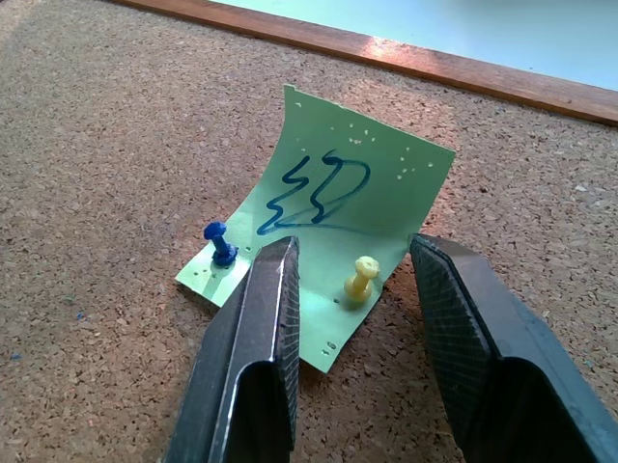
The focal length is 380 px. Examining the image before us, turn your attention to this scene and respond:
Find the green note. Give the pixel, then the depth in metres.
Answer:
(328, 216), 0.118 metres

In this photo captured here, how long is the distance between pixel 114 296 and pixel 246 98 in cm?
9.3

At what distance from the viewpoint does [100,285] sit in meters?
0.111

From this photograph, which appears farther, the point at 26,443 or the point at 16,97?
the point at 16,97

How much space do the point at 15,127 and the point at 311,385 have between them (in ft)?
0.531

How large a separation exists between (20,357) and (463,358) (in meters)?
0.110

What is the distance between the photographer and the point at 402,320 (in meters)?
0.098

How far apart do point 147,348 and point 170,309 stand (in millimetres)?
12

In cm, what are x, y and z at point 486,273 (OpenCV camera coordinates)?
(3.4, 0.8, 7.1)

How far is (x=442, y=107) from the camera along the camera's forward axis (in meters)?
0.144

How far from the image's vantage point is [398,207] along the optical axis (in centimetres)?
11.0

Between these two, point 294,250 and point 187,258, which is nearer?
point 294,250

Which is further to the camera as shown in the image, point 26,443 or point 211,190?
point 211,190

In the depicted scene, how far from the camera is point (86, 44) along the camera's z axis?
0.193 m

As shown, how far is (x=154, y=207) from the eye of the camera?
127mm

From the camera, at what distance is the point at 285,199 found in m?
0.122

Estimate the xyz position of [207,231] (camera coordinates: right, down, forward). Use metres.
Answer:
(-0.026, 0.000, 0.104)

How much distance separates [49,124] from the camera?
0.516 feet
